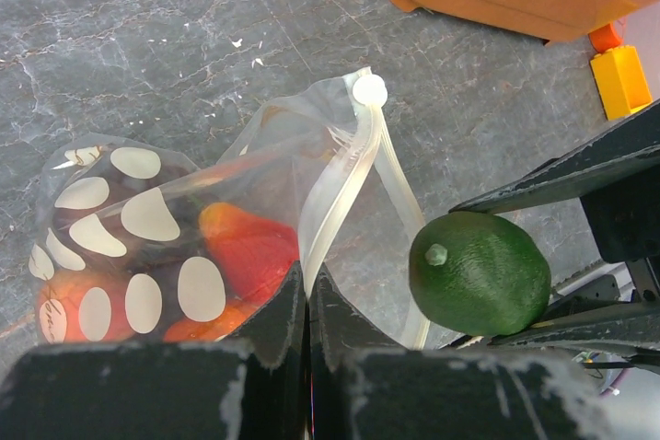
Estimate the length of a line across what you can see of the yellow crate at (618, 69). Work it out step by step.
True size ≈ 7.1 cm
Edges: (598, 88), (644, 73)
Apparent size = √((644 - 598)² + (88 - 73)²) = 48 px
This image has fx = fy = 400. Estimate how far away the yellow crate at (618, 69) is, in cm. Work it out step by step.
Distance = focal length × true size / apparent size = 400 × 7.1 / 48 = 59.2 cm
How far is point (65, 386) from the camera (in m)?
0.03
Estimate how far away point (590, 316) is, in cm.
15.7
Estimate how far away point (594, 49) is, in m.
0.61
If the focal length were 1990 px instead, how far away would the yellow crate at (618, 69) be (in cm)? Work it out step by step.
Distance = focal length × true size / apparent size = 1990 × 7.1 / 48 = 294.4 cm
